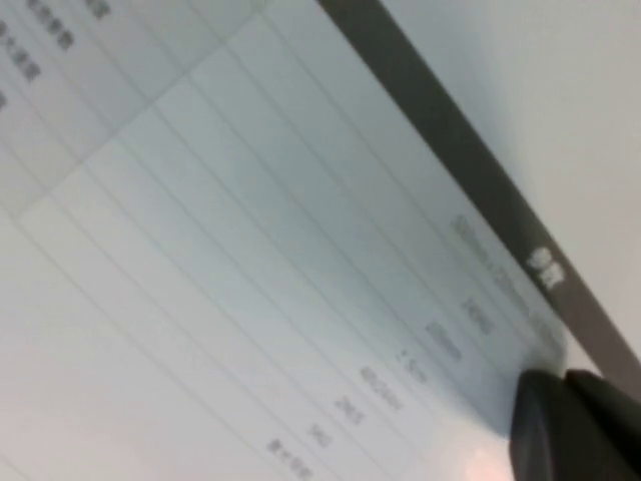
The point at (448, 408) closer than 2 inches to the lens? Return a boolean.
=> False
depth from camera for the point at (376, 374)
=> 12.2 centimeters
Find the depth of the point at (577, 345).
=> 12.7 centimeters
